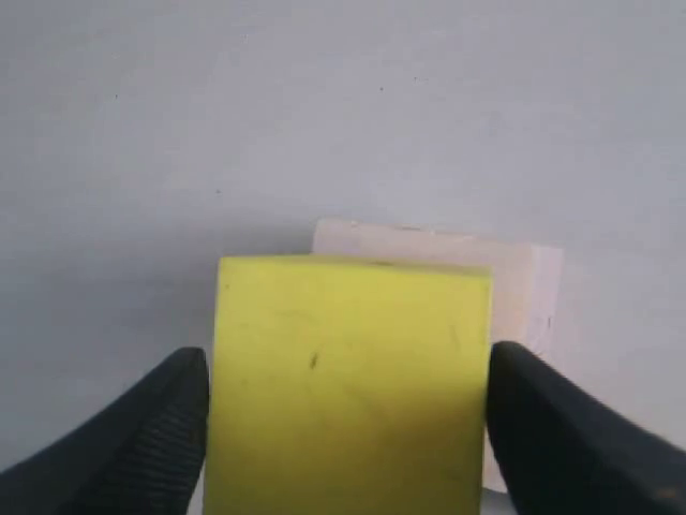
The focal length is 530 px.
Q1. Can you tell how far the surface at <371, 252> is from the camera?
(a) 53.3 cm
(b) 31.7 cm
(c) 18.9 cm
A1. c

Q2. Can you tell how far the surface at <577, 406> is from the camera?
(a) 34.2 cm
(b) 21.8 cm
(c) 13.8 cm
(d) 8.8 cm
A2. d

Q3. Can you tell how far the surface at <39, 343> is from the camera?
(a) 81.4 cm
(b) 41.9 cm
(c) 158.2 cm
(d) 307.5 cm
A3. b

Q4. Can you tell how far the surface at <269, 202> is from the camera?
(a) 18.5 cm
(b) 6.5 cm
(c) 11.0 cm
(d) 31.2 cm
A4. d

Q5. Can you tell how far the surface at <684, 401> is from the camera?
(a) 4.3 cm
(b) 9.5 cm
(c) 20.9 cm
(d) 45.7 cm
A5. c

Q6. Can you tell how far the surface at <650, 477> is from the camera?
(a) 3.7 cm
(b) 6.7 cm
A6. b

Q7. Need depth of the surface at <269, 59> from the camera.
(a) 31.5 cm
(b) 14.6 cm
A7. a

